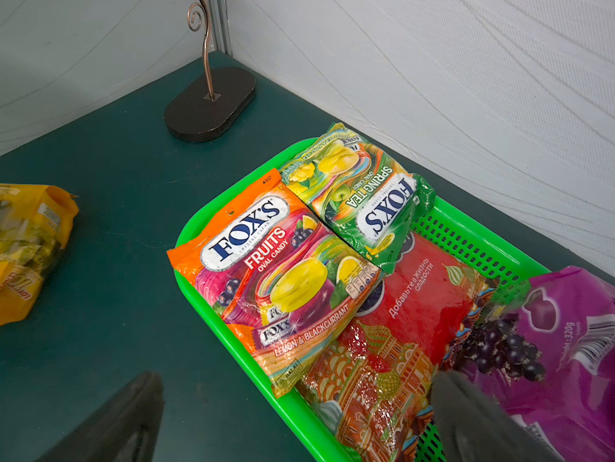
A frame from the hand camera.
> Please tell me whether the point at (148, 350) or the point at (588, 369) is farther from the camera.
The point at (148, 350).
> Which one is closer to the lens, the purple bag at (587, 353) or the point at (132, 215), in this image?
The purple bag at (587, 353).
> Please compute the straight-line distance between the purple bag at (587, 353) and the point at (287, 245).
9.0 inches.
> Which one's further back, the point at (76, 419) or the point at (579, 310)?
The point at (76, 419).
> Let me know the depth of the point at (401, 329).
10.7 inches.
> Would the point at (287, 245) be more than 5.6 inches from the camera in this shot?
Yes.
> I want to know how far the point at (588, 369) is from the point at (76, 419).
17.0 inches.
